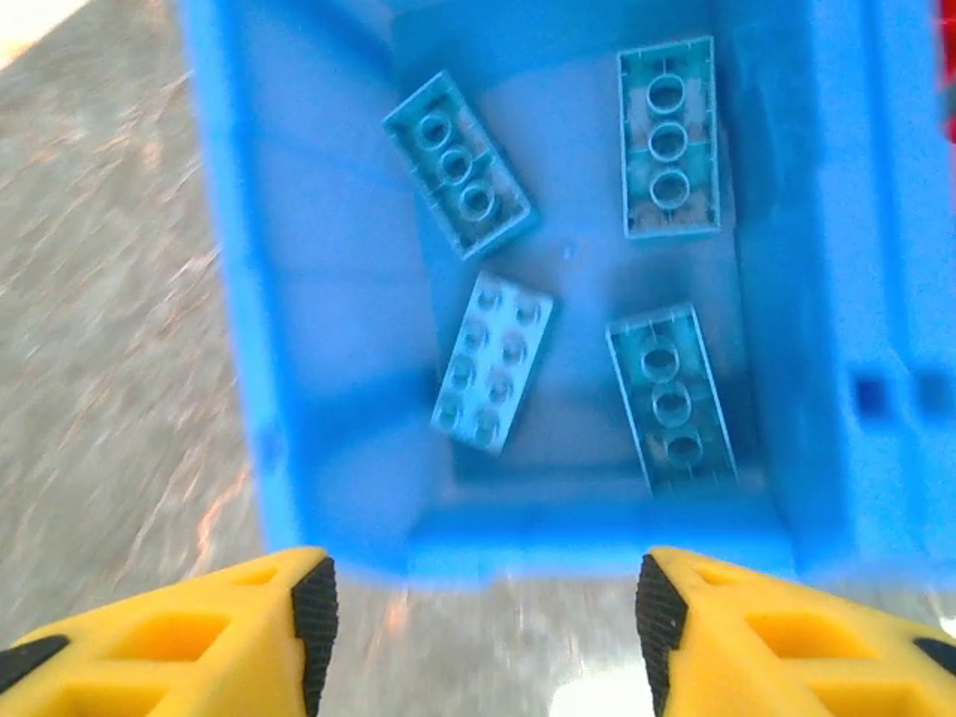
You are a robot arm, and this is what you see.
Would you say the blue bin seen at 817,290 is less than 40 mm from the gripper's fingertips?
No
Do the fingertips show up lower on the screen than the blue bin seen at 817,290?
Yes
